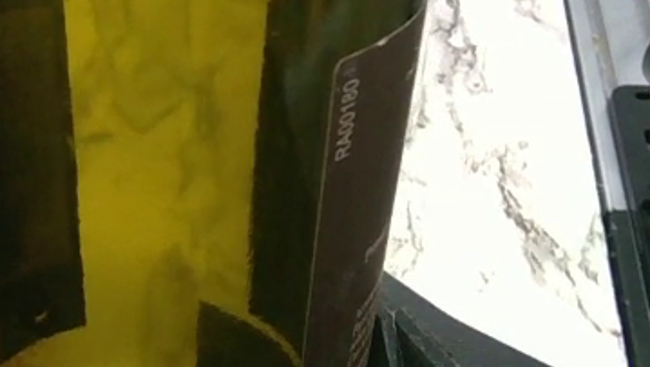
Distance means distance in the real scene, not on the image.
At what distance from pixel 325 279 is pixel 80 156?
0.03 meters

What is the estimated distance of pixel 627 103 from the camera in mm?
494

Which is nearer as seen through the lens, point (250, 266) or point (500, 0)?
point (250, 266)

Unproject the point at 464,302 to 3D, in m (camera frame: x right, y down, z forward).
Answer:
(0.066, 0.059, 0.414)

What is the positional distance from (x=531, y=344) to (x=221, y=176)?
35.5cm

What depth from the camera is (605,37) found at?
0.54m

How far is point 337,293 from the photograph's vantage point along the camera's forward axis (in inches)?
3.26

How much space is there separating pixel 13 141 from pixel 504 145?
1.442ft

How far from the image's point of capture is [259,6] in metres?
0.06

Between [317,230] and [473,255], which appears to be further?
[473,255]

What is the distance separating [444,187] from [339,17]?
1.314 feet

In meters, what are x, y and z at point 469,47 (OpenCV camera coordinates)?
(0.090, -0.089, 0.538)

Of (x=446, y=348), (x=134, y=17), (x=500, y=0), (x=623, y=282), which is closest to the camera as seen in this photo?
(x=134, y=17)

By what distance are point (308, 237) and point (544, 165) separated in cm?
41.5

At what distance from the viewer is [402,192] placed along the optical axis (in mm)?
458

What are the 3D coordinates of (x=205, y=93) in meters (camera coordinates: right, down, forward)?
(-0.010, -0.008, 0.065)

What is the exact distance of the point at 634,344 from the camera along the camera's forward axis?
1.322 feet

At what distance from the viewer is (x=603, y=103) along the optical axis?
0.50 metres

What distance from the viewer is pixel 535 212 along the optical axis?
1.484 ft

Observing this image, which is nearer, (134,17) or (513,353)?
(134,17)

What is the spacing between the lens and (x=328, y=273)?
0.264 ft

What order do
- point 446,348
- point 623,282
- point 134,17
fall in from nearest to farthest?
point 134,17 → point 446,348 → point 623,282

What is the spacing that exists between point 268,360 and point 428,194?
38.1cm
